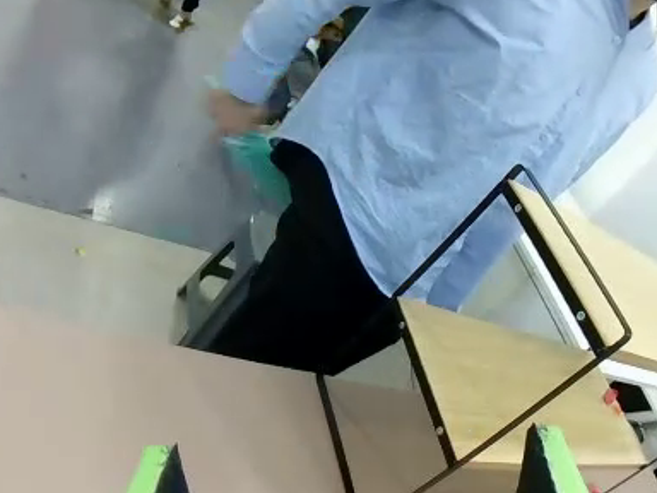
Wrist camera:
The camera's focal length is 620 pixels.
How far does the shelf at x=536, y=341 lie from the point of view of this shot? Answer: Estimated at 788 millimeters.
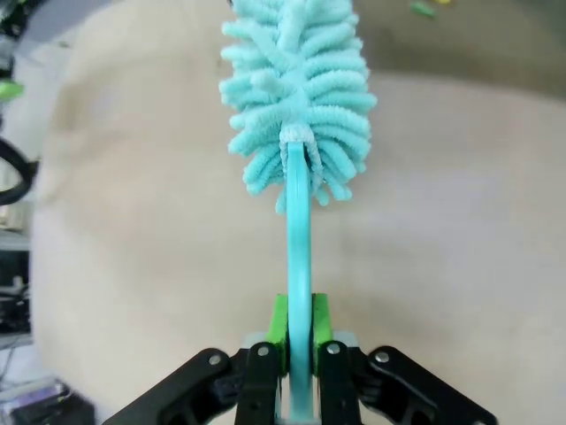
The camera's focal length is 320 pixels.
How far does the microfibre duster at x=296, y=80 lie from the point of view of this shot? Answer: Estimated at 118 millimeters.
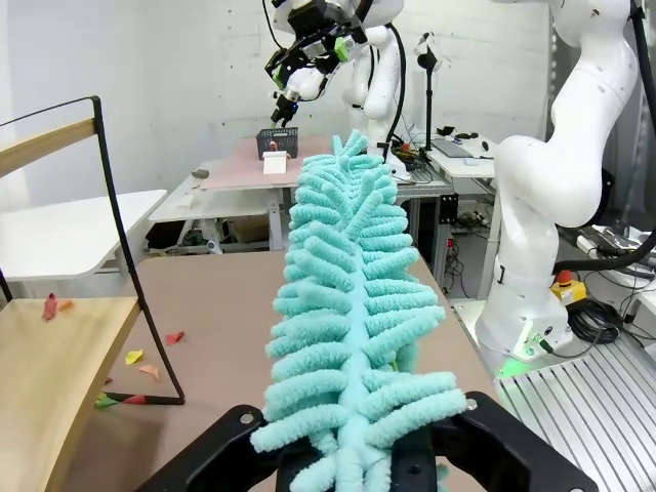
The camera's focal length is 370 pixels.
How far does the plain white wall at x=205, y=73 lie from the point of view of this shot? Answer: Estimated at 2723 millimeters.
